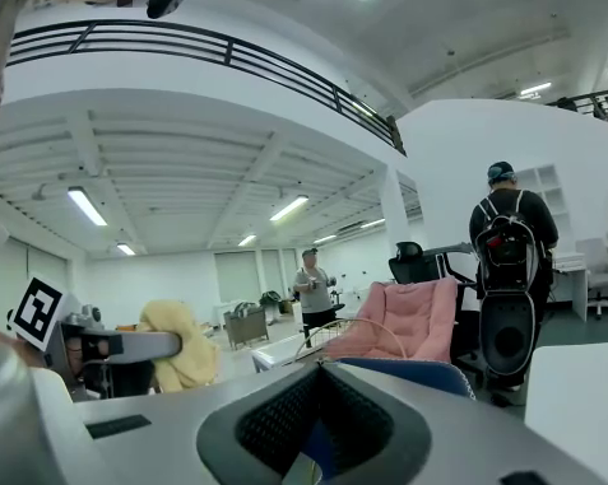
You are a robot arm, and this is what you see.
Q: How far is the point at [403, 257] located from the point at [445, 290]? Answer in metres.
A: That's roughly 0.55 m.
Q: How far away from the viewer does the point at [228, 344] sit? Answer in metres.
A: The depth is 3.83 m.
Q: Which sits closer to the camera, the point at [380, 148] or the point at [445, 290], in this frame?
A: The closer one is the point at [445, 290].
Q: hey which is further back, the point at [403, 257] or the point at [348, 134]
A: The point at [348, 134] is the farther one.
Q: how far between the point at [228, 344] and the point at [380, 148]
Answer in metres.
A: About 4.73 m apart.
